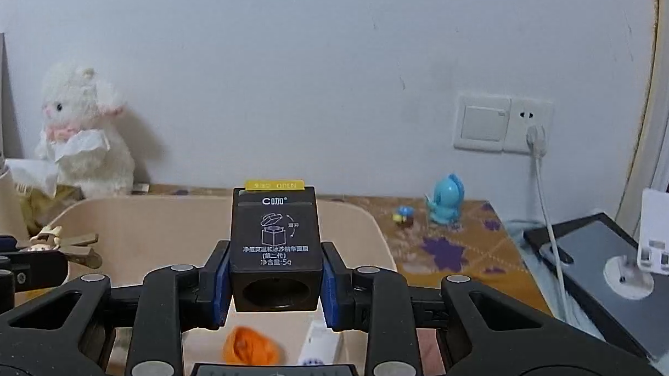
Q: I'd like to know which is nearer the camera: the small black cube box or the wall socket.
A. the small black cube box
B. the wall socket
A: A. the small black cube box
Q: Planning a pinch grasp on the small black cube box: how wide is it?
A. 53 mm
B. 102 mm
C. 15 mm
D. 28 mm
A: D. 28 mm
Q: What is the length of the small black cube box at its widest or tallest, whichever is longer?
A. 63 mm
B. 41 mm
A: B. 41 mm
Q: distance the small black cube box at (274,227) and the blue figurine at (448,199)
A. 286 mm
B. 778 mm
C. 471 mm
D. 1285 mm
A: C. 471 mm
